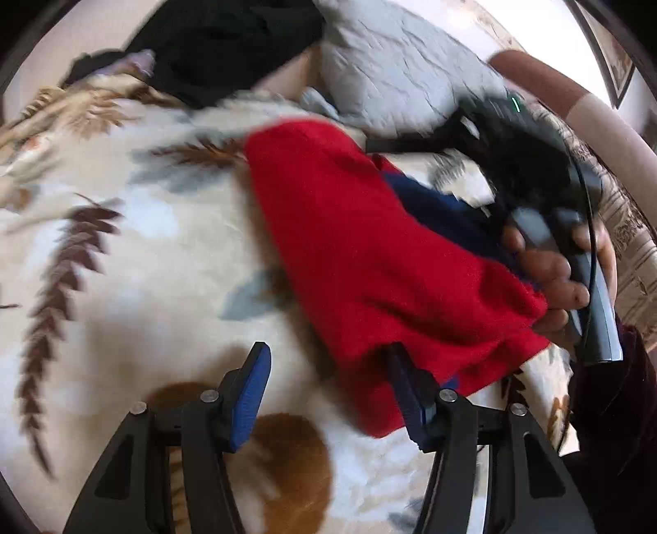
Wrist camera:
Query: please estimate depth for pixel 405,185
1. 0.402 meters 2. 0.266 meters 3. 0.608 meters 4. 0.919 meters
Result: 2.
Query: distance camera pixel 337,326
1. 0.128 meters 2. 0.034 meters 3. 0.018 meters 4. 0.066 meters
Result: 1.
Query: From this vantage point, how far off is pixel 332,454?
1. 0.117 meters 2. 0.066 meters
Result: 1.
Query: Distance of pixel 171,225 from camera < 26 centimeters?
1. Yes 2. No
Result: 1.
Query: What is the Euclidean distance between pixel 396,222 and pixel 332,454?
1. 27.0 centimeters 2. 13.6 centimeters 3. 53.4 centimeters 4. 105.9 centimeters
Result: 2.
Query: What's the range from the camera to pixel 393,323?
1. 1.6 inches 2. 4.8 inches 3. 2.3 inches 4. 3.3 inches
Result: 2.
